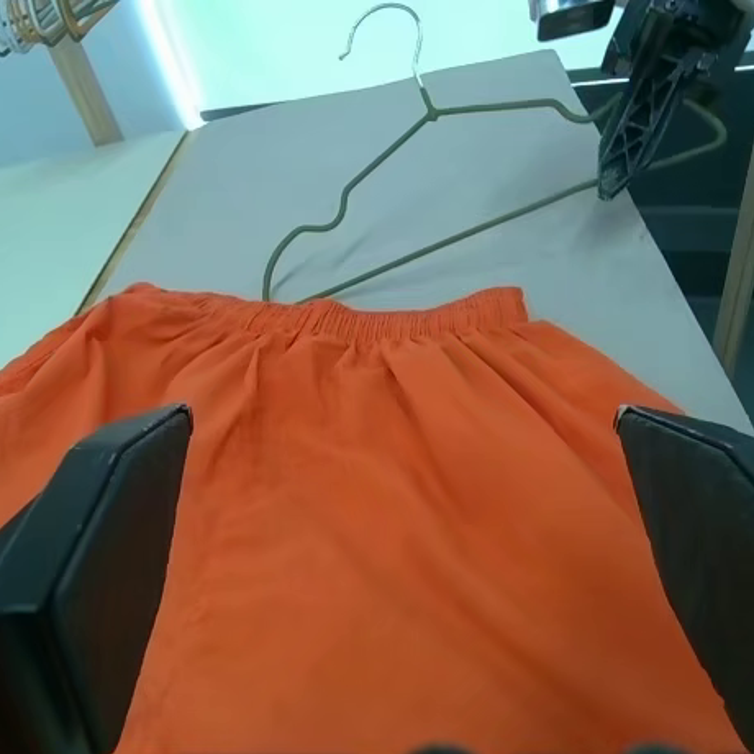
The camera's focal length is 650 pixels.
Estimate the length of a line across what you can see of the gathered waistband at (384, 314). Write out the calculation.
Physical size ≈ 17.7 cm
Edge pixels: (224, 318), (525, 311)
Size in pixels = √((525 - 224)² + (318 - 311)²) = 301 px
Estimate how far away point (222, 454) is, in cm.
30.4
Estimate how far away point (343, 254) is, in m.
0.447
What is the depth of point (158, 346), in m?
0.379
